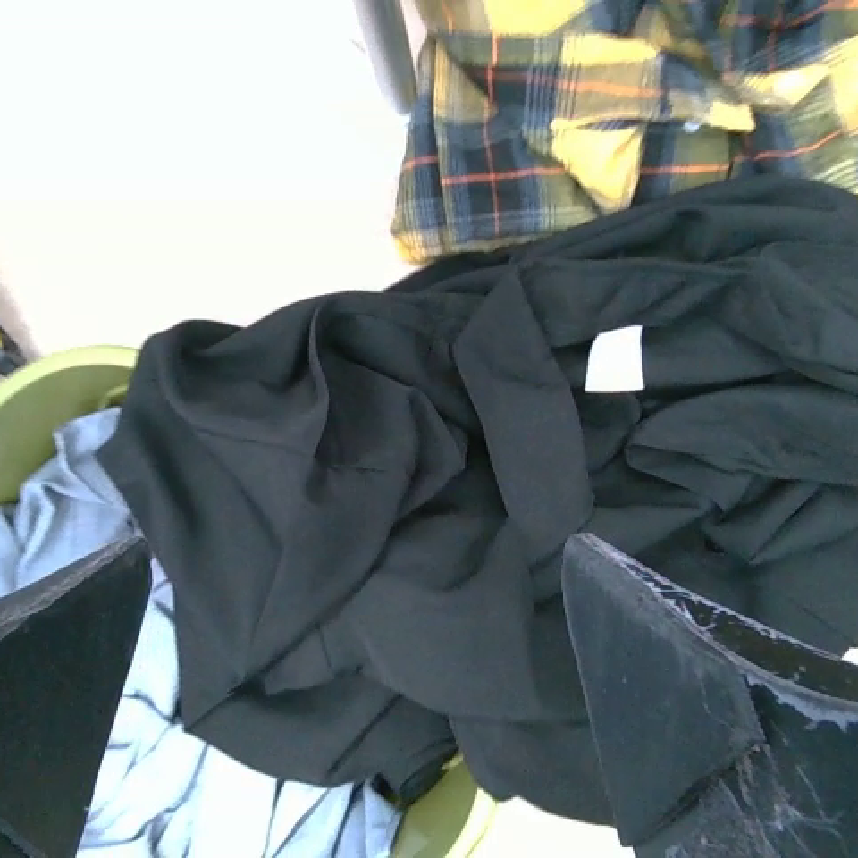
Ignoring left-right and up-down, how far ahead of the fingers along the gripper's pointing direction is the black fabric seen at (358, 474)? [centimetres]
8.5 cm
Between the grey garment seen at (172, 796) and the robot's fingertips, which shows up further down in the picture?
the grey garment seen at (172, 796)
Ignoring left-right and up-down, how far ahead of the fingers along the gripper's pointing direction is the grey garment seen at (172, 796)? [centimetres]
2.1 cm
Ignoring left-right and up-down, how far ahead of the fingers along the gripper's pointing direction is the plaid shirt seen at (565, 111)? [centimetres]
29.2 cm
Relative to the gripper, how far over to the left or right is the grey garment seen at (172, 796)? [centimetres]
10.5 cm to the left
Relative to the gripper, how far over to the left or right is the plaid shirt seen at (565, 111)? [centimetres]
10.2 cm to the right
